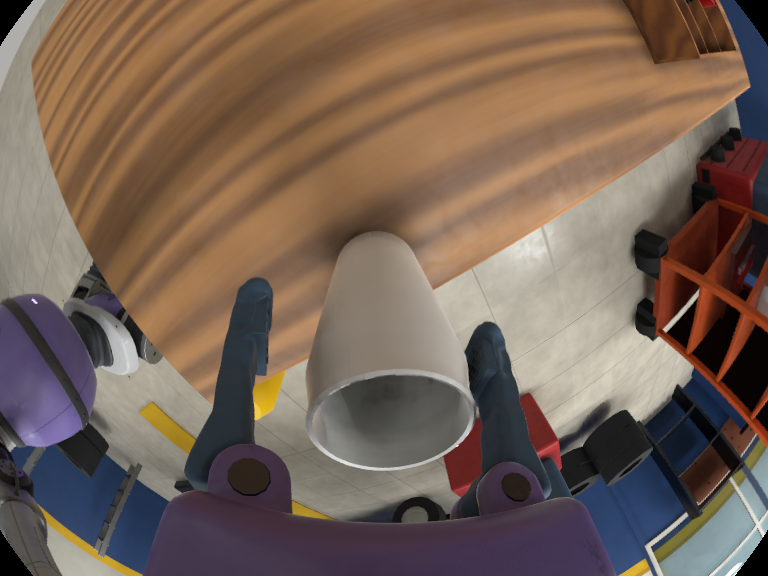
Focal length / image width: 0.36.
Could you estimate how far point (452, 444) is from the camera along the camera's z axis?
0.099m

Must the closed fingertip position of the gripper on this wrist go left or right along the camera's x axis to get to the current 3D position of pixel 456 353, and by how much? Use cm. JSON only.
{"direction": "right", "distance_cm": 3.2}

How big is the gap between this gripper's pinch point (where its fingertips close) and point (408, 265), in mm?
45

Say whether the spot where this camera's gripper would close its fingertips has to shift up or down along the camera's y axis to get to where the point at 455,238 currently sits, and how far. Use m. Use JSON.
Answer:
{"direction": "up", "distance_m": 0.062}

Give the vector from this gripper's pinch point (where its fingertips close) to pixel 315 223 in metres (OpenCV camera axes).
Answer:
(-0.053, -0.073, 0.086)

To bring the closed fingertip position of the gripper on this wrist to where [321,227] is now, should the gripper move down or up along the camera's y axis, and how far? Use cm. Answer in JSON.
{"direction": "up", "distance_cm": 6.9}

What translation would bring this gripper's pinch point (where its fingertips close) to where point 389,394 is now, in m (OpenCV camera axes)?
(0.008, 0.044, 0.017)

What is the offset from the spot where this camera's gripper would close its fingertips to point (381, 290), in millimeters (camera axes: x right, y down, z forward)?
(4, -17, -15)

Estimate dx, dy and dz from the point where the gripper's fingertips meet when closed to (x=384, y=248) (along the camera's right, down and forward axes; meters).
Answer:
(0.005, -0.045, 0.045)

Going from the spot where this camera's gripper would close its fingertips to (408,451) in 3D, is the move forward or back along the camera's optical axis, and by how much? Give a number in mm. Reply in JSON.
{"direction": "back", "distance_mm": 24}

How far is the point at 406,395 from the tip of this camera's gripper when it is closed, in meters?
0.049

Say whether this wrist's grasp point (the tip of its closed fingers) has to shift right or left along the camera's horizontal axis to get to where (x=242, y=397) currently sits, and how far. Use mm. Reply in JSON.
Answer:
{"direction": "left", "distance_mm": 34}

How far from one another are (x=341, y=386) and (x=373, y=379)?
0.088 meters

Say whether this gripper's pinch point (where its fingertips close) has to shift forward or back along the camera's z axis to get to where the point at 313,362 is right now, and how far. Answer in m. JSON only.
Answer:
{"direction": "back", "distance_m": 0.034}

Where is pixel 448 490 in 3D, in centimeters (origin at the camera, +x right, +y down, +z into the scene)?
(63.5, 199.5, 213.0)

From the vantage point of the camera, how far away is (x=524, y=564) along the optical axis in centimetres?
2.5

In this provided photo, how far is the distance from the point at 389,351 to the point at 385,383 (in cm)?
8.4

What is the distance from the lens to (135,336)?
21.29 inches

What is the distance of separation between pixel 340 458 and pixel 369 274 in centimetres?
8.9

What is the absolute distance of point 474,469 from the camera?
4.304ft
